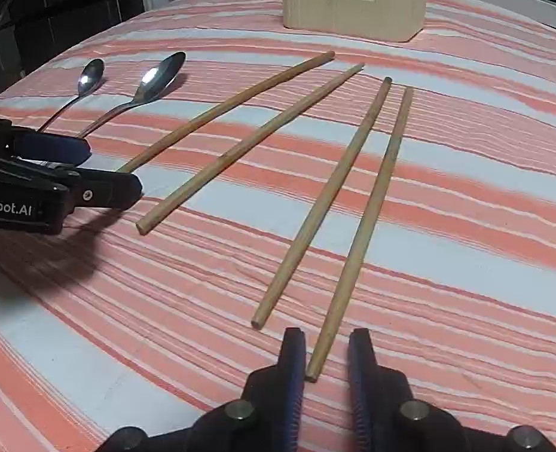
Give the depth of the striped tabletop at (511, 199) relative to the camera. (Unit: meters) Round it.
0.17 meters

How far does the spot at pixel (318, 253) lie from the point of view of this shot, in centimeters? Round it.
16 centimeters

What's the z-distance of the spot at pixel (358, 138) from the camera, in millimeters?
215 millimeters

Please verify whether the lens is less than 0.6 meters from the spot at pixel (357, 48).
yes

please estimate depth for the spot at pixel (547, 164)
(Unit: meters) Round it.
0.19 meters

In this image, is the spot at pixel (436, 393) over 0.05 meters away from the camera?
yes

